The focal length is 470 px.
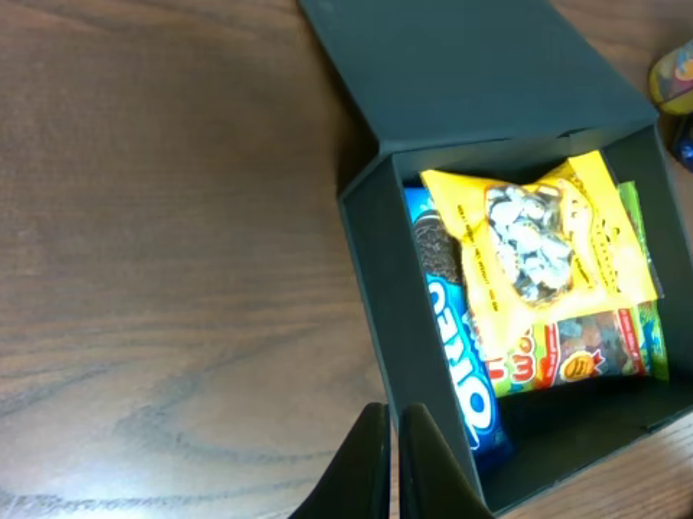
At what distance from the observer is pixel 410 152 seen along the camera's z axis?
22.8cm

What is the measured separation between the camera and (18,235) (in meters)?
0.246

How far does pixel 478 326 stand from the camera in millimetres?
248

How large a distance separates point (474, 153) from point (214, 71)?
0.161 metres

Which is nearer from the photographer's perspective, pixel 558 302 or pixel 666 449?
pixel 558 302

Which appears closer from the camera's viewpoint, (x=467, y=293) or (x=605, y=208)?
(x=467, y=293)

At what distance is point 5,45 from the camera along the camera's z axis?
0.257 meters

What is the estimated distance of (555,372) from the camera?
0.296 m

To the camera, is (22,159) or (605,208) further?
(605,208)

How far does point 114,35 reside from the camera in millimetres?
273

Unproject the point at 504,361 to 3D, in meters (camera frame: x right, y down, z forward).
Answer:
(0.101, 0.065, 0.290)

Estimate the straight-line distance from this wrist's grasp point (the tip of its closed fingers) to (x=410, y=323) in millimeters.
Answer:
150

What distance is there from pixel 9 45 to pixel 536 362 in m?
0.346

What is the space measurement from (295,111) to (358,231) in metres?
0.088

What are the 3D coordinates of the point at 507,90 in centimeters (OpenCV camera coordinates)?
(9.5, -9.9, 26.6)

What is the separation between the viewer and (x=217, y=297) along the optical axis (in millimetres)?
268

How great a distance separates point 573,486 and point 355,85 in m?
0.306

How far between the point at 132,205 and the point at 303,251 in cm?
9.5

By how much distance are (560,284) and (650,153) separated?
110 millimetres

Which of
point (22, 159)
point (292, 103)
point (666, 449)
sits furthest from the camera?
point (666, 449)

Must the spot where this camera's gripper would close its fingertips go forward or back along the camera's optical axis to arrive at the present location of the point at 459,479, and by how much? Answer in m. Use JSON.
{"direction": "back", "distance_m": 0.033}

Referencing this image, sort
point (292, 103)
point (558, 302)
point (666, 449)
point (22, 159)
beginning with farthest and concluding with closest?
1. point (666, 449)
2. point (292, 103)
3. point (558, 302)
4. point (22, 159)

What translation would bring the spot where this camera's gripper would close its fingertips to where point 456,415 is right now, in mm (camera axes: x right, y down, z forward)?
(44, 41, 124)

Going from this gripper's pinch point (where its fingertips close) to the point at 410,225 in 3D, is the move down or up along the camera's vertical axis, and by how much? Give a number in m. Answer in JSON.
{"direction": "up", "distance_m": 0.050}

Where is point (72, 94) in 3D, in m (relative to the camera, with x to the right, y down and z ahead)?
(-0.144, -0.088, 0.262)

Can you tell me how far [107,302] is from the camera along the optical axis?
0.252 m

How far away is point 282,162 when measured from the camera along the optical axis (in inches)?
11.43
